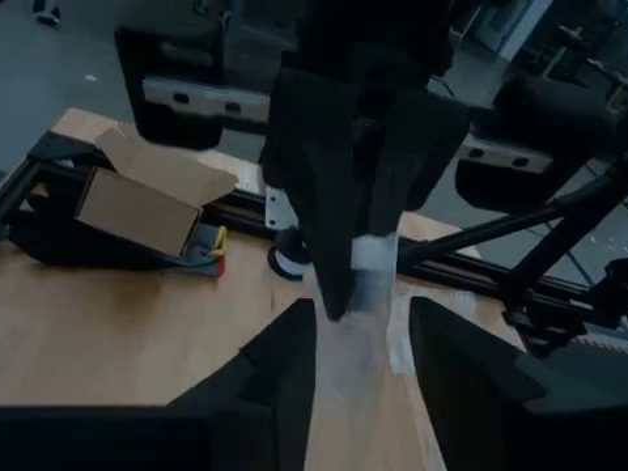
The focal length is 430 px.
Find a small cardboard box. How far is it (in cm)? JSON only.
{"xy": [141, 203], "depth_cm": 40.3}
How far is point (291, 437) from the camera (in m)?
0.073
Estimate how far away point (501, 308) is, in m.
0.721
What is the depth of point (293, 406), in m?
0.074
